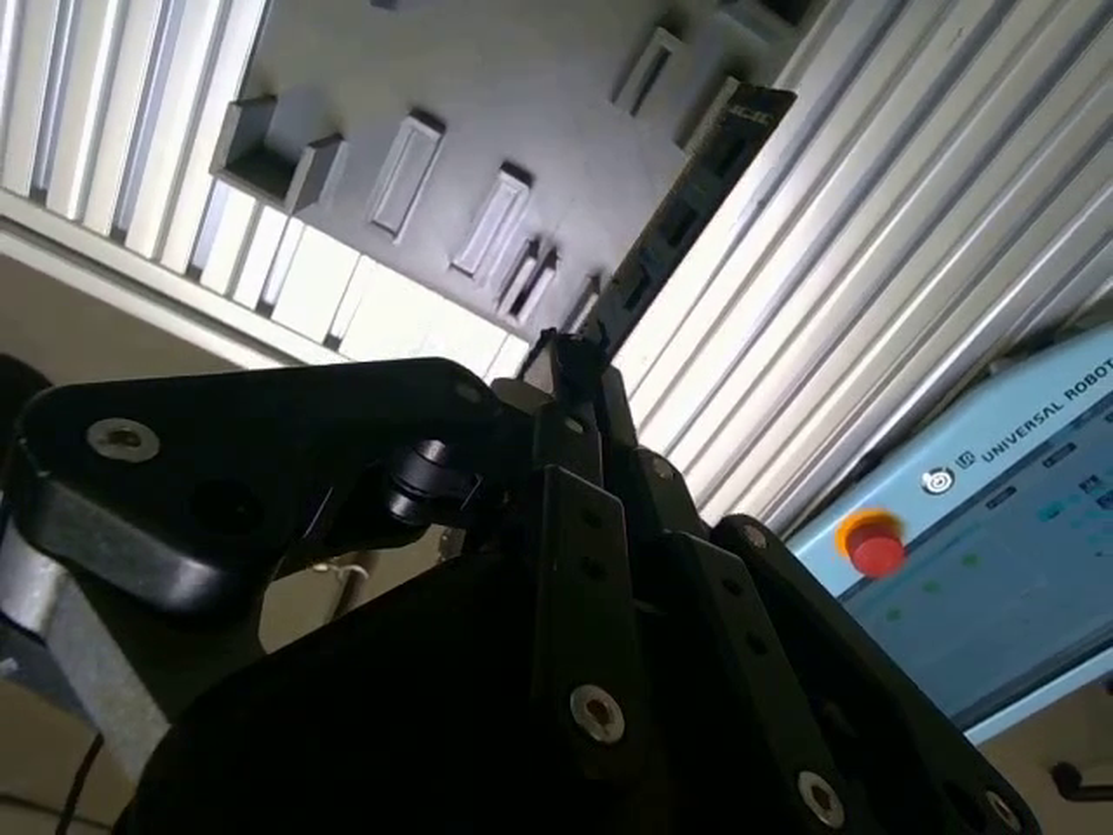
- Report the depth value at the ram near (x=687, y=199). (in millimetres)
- Approx. 149 mm.
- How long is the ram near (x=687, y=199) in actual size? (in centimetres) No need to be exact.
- Approx. 6 cm.
